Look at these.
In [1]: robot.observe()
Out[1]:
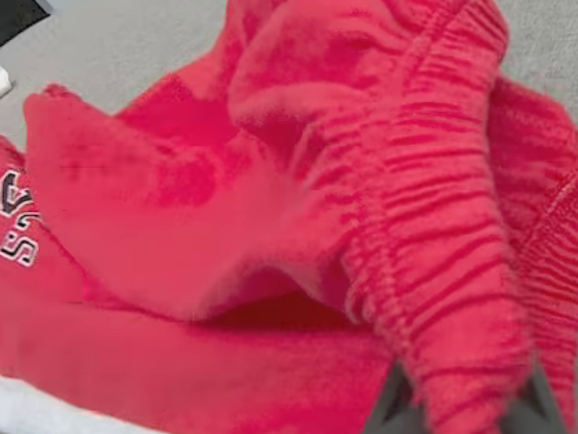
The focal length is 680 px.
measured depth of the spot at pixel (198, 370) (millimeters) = 174
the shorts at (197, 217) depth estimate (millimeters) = 207
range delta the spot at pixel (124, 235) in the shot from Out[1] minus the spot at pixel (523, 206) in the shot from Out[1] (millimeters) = 70
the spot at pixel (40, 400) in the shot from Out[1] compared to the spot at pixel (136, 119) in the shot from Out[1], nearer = spot at pixel (40, 400) in the shot from Out[1]
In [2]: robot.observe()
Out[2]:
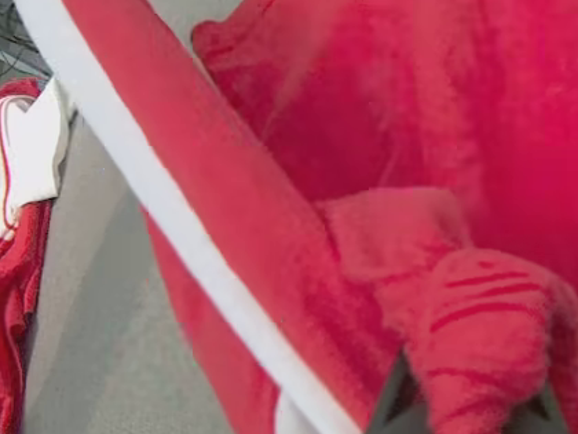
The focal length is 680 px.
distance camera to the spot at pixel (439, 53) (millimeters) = 199
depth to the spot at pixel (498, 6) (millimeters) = 189
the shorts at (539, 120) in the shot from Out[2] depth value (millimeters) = 170
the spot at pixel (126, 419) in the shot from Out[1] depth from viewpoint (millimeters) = 179
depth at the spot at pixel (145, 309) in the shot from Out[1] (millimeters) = 194
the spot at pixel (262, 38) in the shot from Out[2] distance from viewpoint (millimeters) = 288
